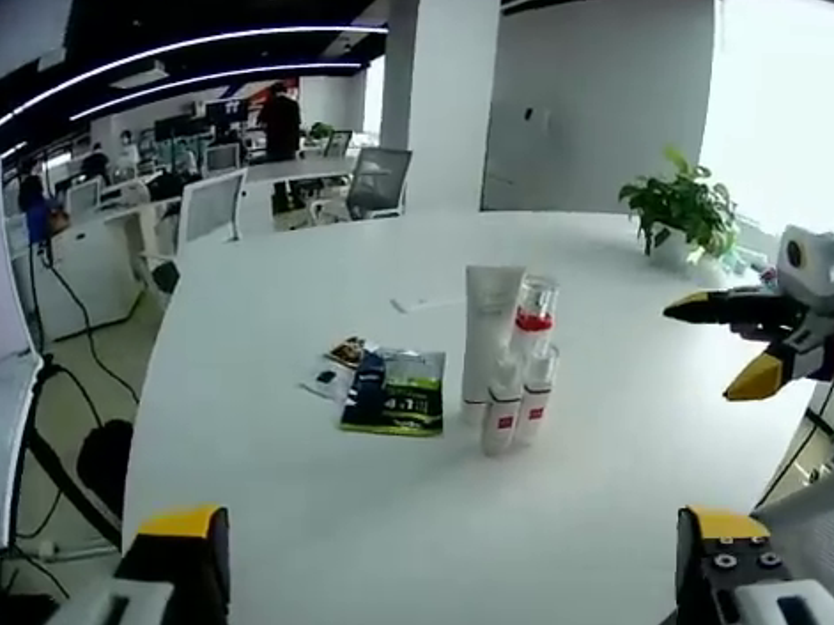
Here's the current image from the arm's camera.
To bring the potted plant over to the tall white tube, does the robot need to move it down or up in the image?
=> down
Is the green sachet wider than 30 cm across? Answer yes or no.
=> no
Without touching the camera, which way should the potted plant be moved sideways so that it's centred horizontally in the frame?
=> left
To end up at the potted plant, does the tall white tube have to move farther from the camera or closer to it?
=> farther
